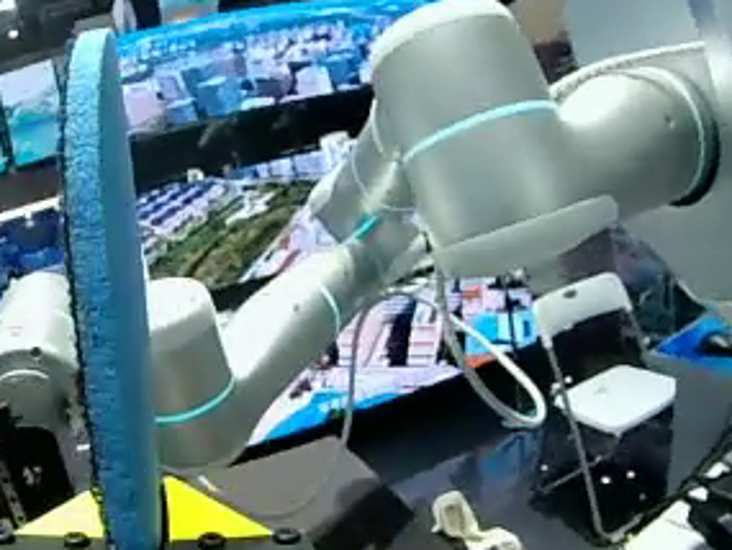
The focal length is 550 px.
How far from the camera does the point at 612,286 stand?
175.8cm

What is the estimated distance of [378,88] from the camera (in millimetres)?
360

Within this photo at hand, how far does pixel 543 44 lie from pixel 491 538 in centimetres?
549.4

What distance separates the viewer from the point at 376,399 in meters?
2.601

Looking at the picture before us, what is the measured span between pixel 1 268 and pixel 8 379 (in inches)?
237.71

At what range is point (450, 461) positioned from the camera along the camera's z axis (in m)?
2.311

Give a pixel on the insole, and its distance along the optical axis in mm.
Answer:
(106, 314), 66 mm

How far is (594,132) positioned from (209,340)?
1.113ft

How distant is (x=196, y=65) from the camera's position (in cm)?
213.9

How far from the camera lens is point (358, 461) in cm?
91.6

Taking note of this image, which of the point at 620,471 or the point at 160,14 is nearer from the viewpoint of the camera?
the point at 620,471

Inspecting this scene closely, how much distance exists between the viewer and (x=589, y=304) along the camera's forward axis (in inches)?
68.70

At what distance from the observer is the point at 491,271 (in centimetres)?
36.0

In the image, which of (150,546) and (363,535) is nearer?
(150,546)

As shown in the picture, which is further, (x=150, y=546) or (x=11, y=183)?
(x=11, y=183)

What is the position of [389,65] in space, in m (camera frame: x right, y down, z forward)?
(0.022, -0.134, 0.341)

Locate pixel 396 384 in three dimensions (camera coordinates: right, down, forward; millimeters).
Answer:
(166, 523, 2645)

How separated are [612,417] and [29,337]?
1.542 m
